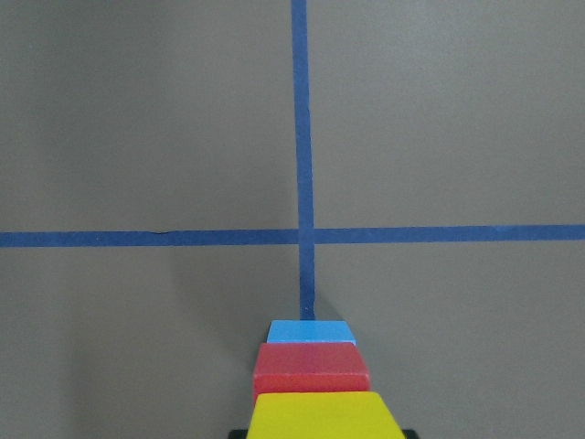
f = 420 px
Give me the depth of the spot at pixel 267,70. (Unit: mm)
277

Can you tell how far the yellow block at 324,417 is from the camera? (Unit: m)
0.158

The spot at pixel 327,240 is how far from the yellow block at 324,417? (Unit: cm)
13.2

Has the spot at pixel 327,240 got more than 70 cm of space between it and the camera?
nope

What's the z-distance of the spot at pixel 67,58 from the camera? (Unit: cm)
28.0

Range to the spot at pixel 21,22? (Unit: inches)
11.1

